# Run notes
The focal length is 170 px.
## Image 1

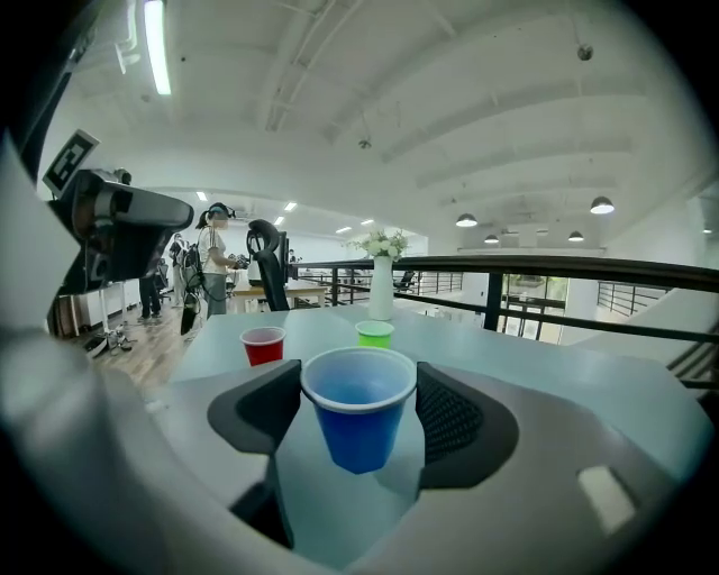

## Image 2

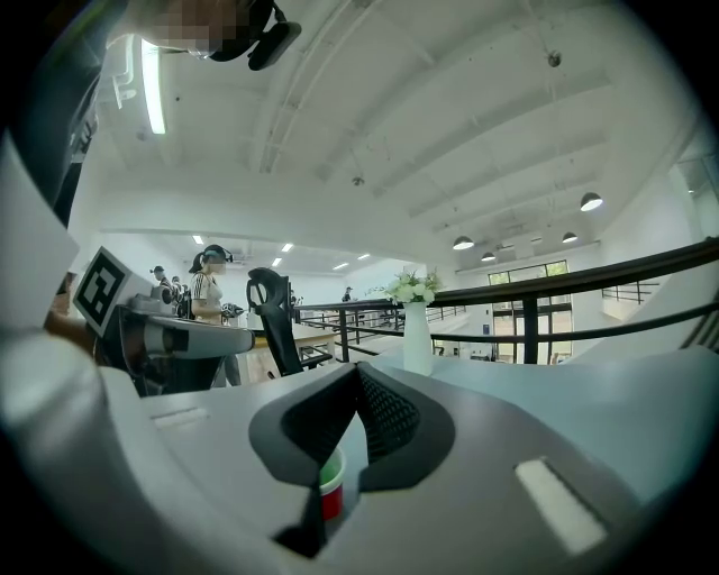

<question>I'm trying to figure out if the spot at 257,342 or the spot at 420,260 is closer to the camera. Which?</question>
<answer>The spot at 257,342</answer>
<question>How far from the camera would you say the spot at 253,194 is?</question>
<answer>2.51 m</answer>
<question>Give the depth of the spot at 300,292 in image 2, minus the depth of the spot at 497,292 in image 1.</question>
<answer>4.82 m</answer>
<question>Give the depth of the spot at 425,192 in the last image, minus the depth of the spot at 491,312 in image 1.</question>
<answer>3.27 m</answer>
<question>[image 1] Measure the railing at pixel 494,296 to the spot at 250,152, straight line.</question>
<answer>3.71 m</answer>
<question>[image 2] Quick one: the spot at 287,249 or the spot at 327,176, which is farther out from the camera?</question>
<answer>The spot at 287,249</answer>
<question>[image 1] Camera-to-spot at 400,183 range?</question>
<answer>4.12 m</answer>
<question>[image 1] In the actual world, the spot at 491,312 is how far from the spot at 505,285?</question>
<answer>7.19 m</answer>
